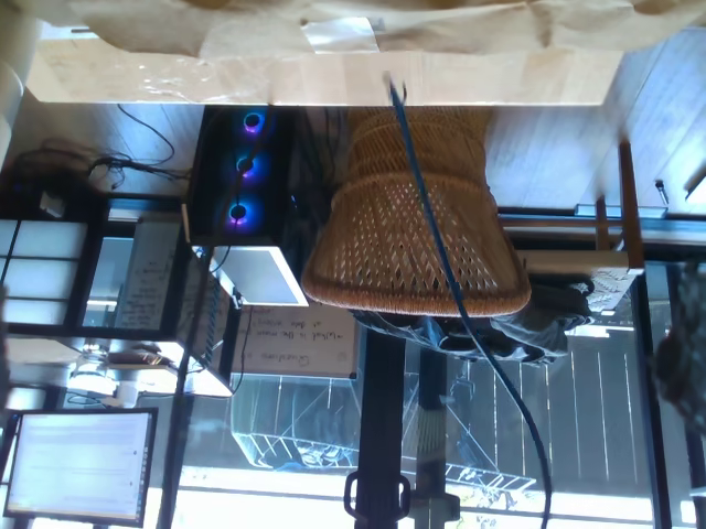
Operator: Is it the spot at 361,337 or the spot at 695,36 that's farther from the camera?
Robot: The spot at 361,337
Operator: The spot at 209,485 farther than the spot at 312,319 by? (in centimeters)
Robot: 35cm
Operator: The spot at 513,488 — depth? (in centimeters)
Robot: 277cm
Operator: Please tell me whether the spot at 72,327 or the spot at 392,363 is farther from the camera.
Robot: The spot at 392,363
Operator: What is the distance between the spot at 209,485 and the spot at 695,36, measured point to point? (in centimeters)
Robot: 222cm
